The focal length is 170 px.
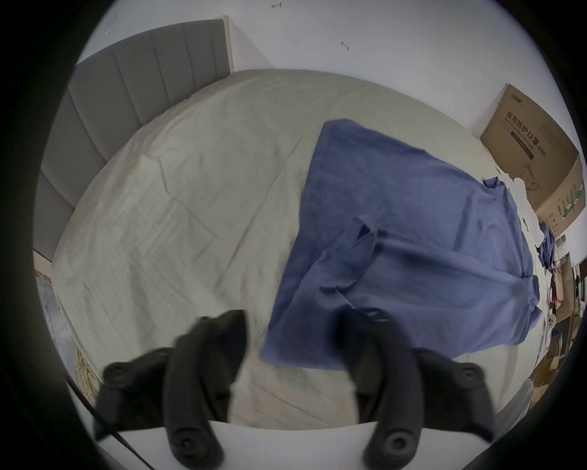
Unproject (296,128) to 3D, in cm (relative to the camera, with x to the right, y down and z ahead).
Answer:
(0.4, -18.4, 26.2)

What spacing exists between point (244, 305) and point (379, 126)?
0.40 metres

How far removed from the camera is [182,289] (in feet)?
0.45

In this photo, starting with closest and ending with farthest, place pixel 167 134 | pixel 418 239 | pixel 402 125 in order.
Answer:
pixel 418 239, pixel 167 134, pixel 402 125

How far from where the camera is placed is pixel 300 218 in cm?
17.6

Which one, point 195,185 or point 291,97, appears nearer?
point 195,185

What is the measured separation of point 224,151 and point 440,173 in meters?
0.38

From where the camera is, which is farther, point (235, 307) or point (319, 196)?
point (319, 196)

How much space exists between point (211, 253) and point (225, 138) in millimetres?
206

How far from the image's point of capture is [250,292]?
0.14 m

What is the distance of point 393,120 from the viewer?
1.064 ft

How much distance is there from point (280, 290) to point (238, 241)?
6.2cm

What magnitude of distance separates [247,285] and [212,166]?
0.17m

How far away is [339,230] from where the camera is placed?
17.1 centimetres

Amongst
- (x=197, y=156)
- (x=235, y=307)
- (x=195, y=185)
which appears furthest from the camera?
(x=197, y=156)

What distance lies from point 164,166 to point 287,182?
0.21 m

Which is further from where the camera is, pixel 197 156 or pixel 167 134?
pixel 167 134

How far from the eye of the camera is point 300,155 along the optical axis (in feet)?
0.74

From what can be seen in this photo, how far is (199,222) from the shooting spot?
0.561 feet

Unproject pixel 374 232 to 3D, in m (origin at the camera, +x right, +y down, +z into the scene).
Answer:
(0.081, -0.003, 0.163)

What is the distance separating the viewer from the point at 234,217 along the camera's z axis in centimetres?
17.5

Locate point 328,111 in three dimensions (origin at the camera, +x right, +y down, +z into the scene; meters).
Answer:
(0.074, -0.267, 0.307)

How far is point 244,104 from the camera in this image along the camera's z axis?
0.33m
